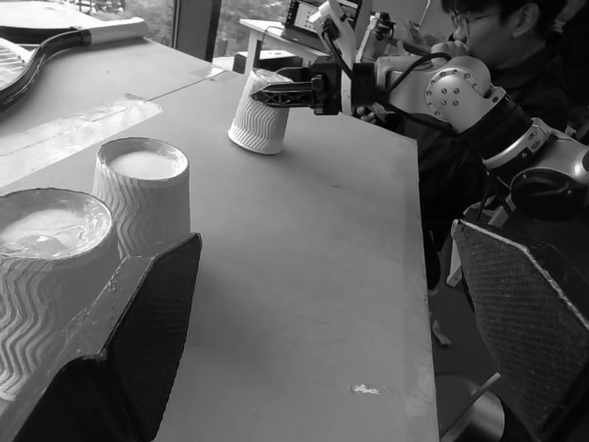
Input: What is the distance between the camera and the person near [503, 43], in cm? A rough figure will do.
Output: 76 cm.
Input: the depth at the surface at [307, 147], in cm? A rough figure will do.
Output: 50 cm.
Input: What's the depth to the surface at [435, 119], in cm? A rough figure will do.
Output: 37 cm.
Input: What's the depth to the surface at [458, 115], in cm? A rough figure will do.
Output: 35 cm.
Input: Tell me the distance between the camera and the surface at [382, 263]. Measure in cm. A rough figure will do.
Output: 34 cm.
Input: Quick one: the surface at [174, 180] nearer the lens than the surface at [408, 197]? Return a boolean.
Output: True
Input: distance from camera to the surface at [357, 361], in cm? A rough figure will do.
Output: 24 cm.
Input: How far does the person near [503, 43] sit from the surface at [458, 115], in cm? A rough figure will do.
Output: 56 cm.
